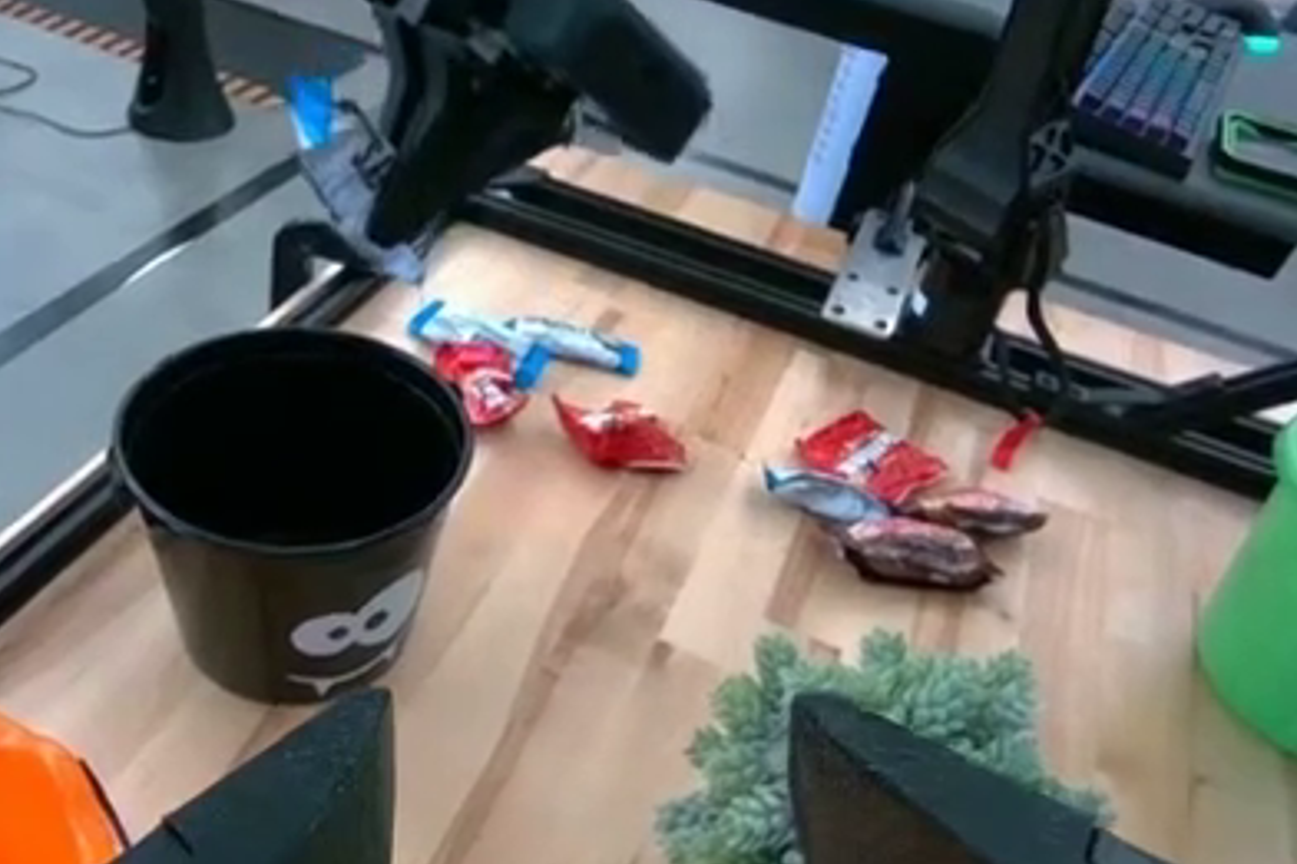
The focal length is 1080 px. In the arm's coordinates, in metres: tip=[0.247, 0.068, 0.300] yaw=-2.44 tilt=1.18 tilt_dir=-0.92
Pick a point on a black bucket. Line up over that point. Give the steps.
Black bucket: at (289, 511)
Going straight down, the gripper lands: below the image
Gap right in the image ≈ -0.081 m
Gap up in the image ≈ 0.344 m
Image right, in the arm's axes = (cos(yaw), sin(yaw)) = (cos(-2.44), sin(-2.44)) = (-0.764, -0.645)
Image up, in the arm's axes = (-sin(yaw), cos(yaw)) = (0.645, -0.764)
Move = gap right × image right + gap up × image up = -0.081 × (-0.764, -0.645) + 0.344 × (0.645, -0.764) = (0.284, -0.211) m
Target = tip + move = (0.247, 0.068) + (0.284, -0.211) = (0.531, -0.143) m
Length of the move = √(0.284² + (-0.211)²) = 0.354 m
Lined up before moving (within 0.02 m)? 0.354 ≥ 0.02, so no
